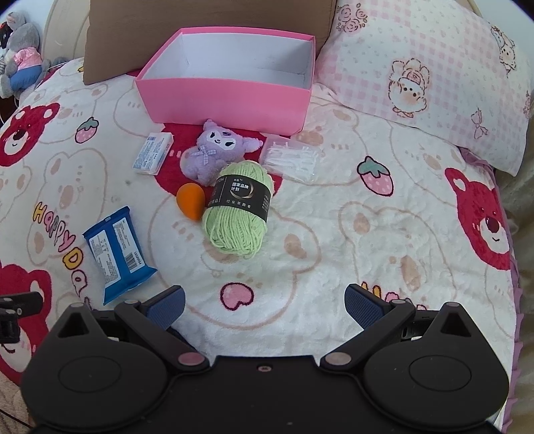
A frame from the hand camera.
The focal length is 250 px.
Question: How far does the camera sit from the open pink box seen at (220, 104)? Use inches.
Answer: 14.0

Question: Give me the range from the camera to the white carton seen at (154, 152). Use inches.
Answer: 13.9

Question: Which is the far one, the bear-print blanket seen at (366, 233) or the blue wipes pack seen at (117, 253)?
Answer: bear-print blanket

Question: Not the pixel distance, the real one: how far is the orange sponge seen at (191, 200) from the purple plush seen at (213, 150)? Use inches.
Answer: 3.4

